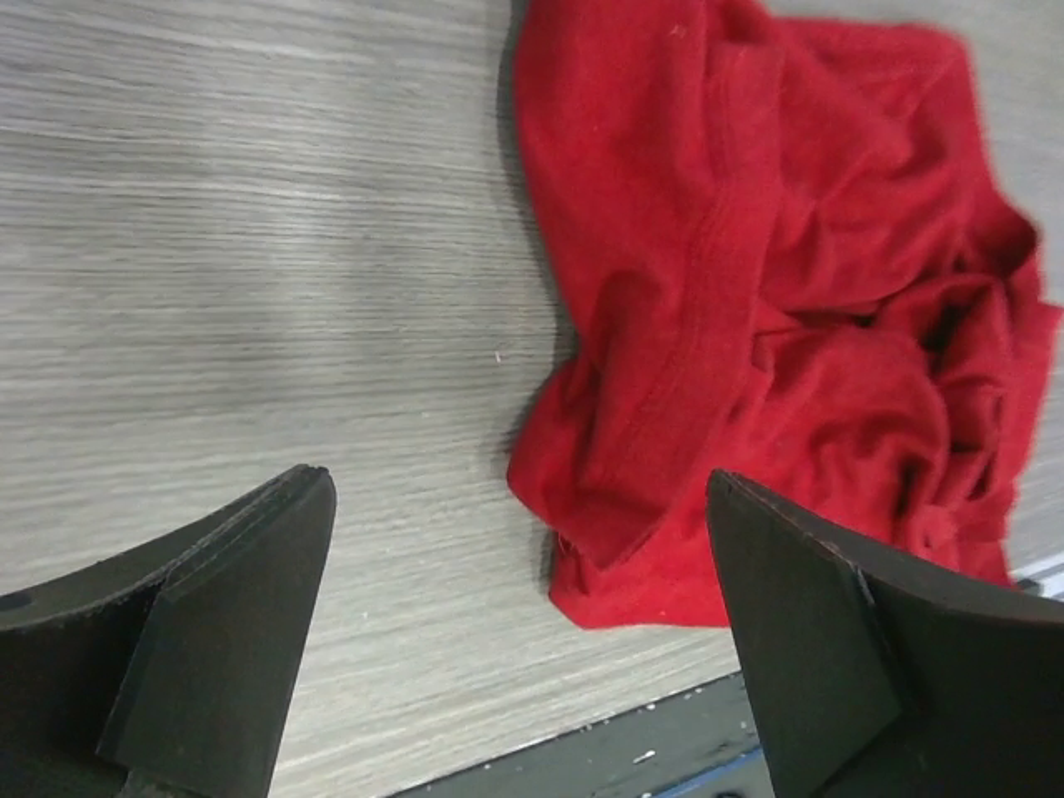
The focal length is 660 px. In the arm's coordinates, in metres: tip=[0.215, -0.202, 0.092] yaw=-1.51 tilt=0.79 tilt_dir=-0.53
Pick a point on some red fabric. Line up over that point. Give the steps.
Red fabric: pixel (795, 265)
Where the gripper would land: (403, 406)
Gap right in the image ≈ 0.151 m
Gap up in the image ≈ 0.044 m
Image right, in the arm's axes = (cos(yaw), sin(yaw)) = (cos(-1.51), sin(-1.51)) = (0.061, -0.998)
Image up, in the arm's axes = (-sin(yaw), cos(yaw)) = (0.998, 0.061)
Move = gap right × image right + gap up × image up = 0.151 × (0.061, -0.998) + 0.044 × (0.998, 0.061) = (0.053, -0.148) m
Goal = tip + move = (0.215, -0.202) + (0.053, -0.148) = (0.268, -0.350) m
Distance to move = √(0.053² + (-0.148)²) = 0.157 m
Lined up already (within 0.02 m)? 0.157 ≥ 0.02, so no
